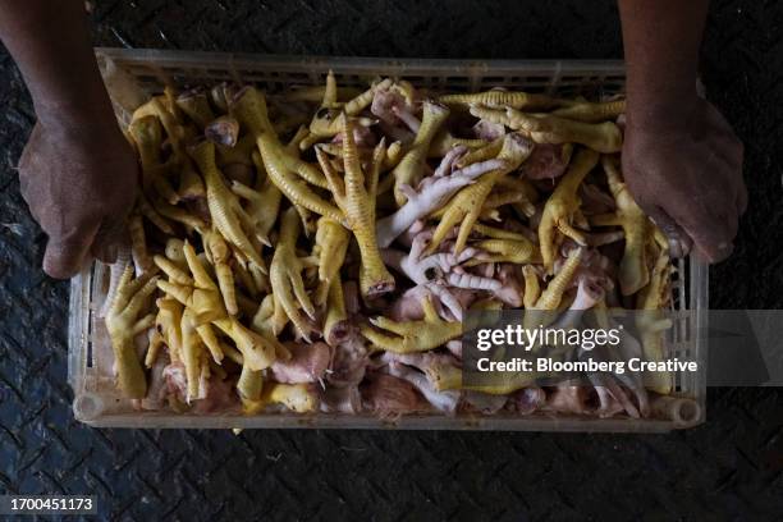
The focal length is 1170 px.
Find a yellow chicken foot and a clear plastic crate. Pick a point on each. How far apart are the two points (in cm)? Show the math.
Yellow chicken foot: pixel (360, 209), depth ~ 103.3 cm
Clear plastic crate: pixel (355, 69), depth ~ 109.8 cm
Difference in the image plane ~ 13.3 cm
Depth difference = 109.8 - 103.3 = 6.5 cm
Straight-line distance = sqrt(difference in the image plane**2 + depth difference**2) = sqrt(13.3**2 + 6.5**2) = 14.8 cm
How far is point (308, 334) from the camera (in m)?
1.052
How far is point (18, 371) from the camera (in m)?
1.246
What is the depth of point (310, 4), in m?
1.253
